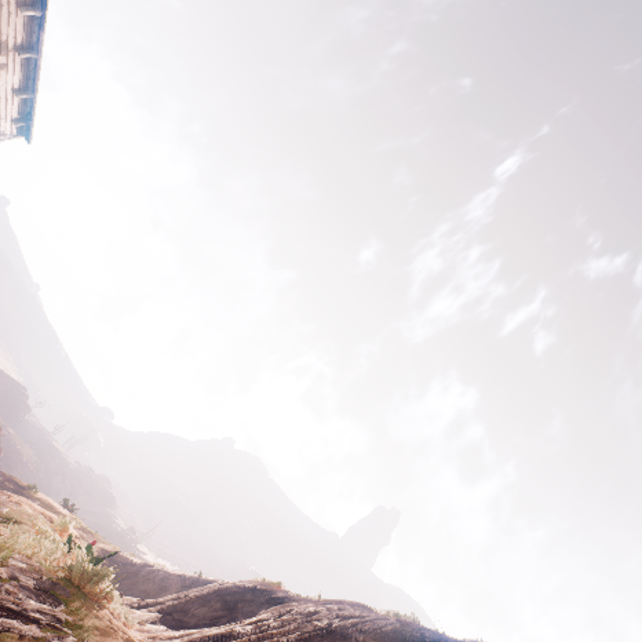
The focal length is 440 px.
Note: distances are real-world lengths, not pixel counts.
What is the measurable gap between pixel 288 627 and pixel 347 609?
1238 millimetres

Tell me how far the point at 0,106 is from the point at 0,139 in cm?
218

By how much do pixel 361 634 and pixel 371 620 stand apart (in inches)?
20.7

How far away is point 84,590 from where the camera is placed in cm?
409

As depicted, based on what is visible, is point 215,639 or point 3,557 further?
point 215,639

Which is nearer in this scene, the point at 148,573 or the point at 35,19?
the point at 35,19

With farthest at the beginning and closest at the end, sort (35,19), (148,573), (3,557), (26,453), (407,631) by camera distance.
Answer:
(26,453), (148,573), (35,19), (407,631), (3,557)

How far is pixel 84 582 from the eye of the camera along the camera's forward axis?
417cm

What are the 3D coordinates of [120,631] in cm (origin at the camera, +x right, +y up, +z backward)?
(-175, -275, -379)

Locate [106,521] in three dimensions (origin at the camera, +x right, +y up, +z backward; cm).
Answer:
(-3416, -3248, -7027)

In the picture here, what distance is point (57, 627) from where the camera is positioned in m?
3.11

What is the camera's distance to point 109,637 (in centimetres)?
336

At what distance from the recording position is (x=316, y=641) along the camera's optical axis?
5.53m

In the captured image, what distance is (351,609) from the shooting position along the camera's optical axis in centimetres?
693

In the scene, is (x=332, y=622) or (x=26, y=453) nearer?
(x=332, y=622)

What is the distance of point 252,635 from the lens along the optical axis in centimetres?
592

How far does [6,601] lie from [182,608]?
27.6 ft

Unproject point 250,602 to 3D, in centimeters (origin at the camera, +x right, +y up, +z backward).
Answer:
(-168, -681, -1026)

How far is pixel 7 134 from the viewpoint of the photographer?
60.2 ft

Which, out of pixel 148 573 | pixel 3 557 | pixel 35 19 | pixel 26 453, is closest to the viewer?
pixel 3 557

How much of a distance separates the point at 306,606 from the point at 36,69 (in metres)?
18.1

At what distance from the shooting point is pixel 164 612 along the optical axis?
32.5ft

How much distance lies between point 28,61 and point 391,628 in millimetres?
19060
